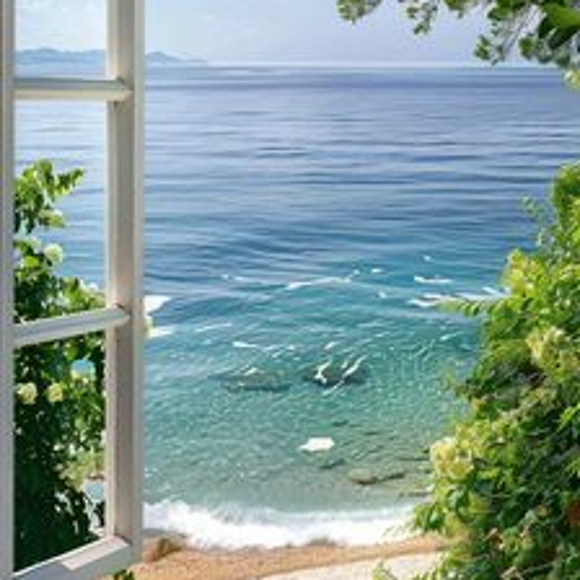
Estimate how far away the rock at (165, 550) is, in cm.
840.6
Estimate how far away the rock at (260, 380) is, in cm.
907.8
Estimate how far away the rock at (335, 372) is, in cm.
907.0
